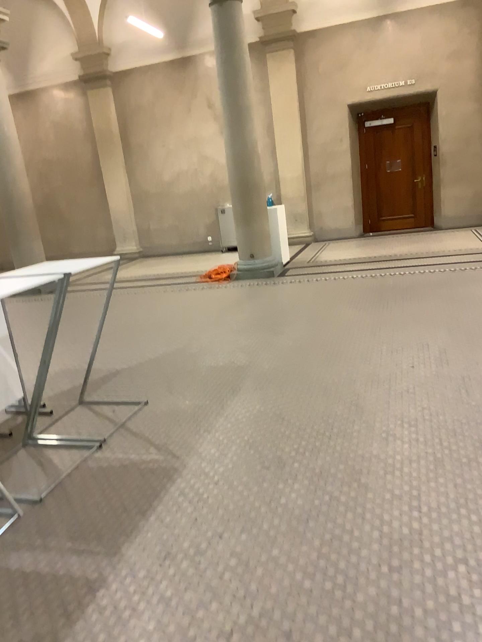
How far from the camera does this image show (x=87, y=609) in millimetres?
1984

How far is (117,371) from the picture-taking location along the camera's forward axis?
463 centimetres

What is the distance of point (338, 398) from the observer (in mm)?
3555

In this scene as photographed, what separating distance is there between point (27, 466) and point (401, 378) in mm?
2497

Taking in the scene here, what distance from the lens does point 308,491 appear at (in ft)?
8.41

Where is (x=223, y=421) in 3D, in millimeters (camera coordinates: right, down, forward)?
(-105, 687, 3426)

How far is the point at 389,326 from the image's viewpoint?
16.0 ft

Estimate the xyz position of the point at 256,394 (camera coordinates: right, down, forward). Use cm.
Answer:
(12, 57, 381)

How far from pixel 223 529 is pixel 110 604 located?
56 cm

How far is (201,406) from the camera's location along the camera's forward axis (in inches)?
146

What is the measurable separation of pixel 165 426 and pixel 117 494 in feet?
2.44

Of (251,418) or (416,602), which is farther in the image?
(251,418)

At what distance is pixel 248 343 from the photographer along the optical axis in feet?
16.1

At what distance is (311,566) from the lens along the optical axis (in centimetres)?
207

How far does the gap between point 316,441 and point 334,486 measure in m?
0.46

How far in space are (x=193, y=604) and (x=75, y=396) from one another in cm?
252

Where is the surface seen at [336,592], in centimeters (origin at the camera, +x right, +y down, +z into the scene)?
(35, 101, 194)

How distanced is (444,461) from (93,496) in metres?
1.78

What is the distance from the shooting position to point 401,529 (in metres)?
2.22
